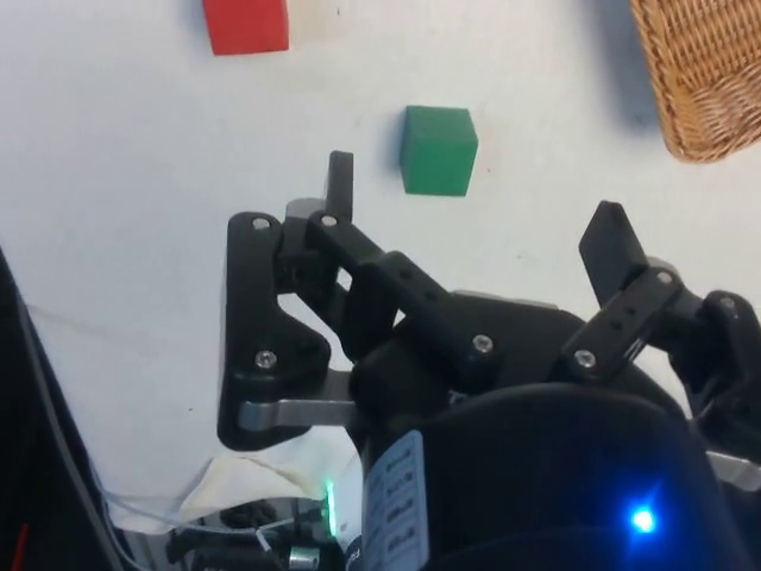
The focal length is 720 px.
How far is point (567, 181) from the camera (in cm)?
62.7
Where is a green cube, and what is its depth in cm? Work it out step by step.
Position in the image: (438, 150)
Opposite edges: (435, 195), (441, 107)
Apparent span = sqrt((441 - 435)^2 + (195 - 107)^2) = 88 px
True span: about 6.9 cm
Depth = focal length * true span / apparent span = 720 * 6.9 / 88 = 56.5 cm
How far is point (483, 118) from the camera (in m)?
0.58
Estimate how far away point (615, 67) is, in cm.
55.9
